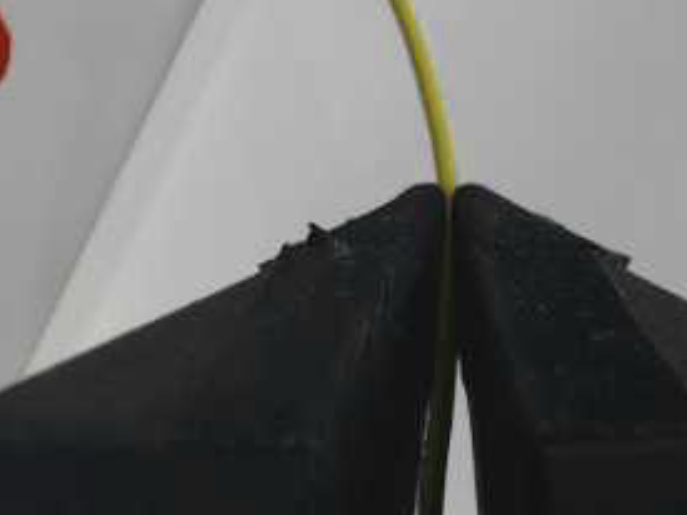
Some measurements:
**Question:** If you stretched a string from the surface at (136, 353) straight to the surface at (348, 141), how long would it be, in cm? Format: JSON
**Answer:** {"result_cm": 12.1}

**Question:** Please identify which of the surface at (136, 353) and the surface at (348, 141) is nearest the camera. Format: JSON
**Answer:** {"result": "surface at (136, 353)"}

**Question:** Let me know the depth of the surface at (148, 283). Use cm. Format: JSON
**Answer:** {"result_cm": 21.2}

**Question:** How far does the surface at (198, 251) lie from the point of view of this shot, in cm? Format: JSON
**Answer:** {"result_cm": 21.2}

**Question:** When you look at this picture and think about how far things are from the camera, which would you say is nearer, the surface at (633, 368) or the surface at (653, 53)? Format: JSON
**Answer:** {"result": "surface at (633, 368)"}

